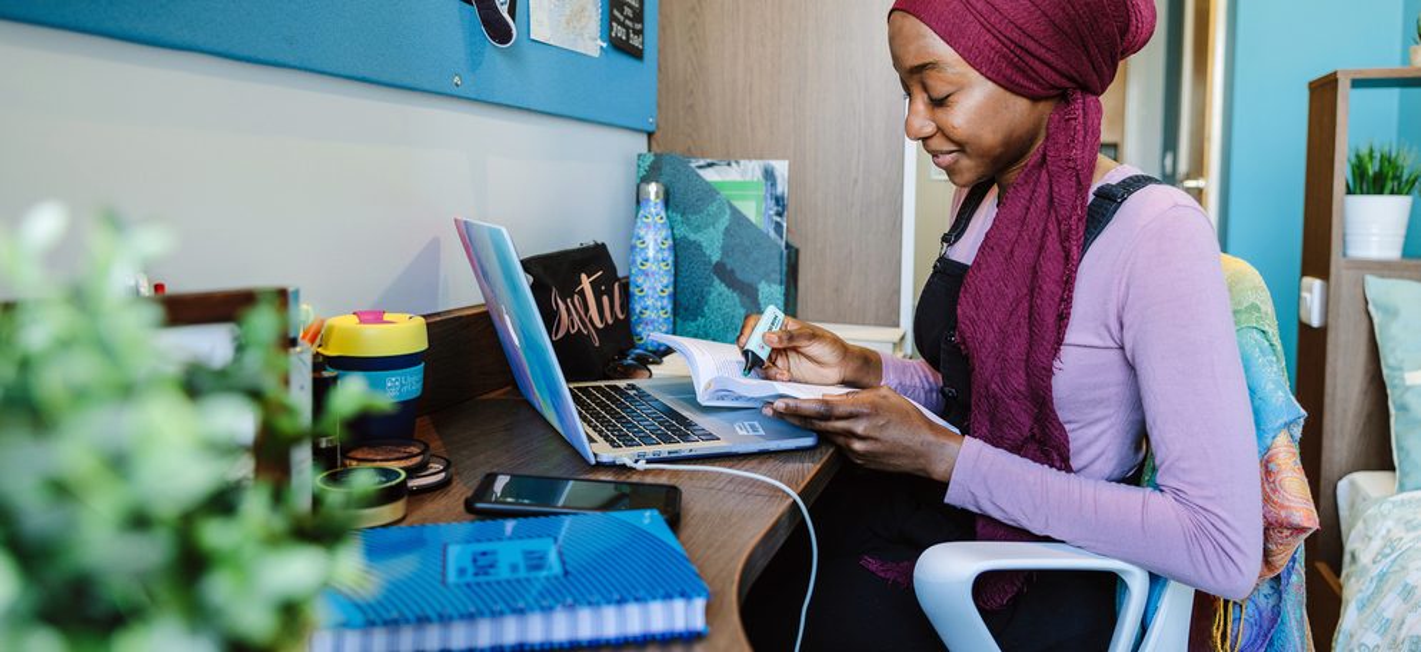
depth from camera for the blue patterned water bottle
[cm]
153.9
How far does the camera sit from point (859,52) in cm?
168.3
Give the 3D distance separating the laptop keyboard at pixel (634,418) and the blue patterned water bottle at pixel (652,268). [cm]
47.9
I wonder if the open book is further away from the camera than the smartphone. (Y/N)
Y
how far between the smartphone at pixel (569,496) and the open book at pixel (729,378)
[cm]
26.1
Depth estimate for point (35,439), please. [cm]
45.7
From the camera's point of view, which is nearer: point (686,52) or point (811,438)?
point (811,438)
